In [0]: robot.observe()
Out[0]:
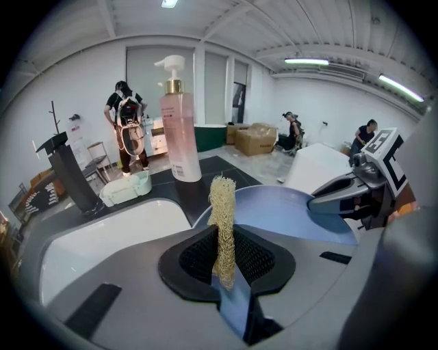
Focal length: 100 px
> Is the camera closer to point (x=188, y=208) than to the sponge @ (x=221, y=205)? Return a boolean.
false
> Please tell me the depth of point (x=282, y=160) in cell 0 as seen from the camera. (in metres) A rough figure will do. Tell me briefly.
I'd estimate 2.2 metres.
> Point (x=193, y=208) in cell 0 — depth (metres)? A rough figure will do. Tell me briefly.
About 0.2 metres from the camera.
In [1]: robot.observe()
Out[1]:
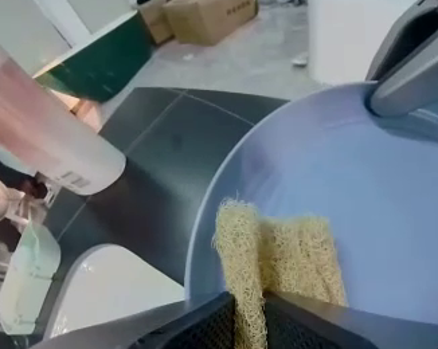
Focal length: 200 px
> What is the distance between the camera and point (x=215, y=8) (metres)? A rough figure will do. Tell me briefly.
Estimated at 1.7 metres.
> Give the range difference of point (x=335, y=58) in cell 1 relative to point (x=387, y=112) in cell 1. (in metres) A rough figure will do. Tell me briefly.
The gap is 1.0 metres.
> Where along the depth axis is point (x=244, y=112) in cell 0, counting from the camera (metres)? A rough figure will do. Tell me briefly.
The camera is 3.4 metres from point (x=244, y=112) in cell 0.
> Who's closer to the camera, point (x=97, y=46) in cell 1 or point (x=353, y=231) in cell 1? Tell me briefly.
Point (x=353, y=231) in cell 1 is nearer the lens.
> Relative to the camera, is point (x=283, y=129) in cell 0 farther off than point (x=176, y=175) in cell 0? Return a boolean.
true
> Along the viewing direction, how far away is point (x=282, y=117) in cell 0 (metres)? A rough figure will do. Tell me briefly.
It's about 3.6 metres away.
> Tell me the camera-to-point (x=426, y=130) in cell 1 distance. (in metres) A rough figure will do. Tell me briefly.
0.1 metres.
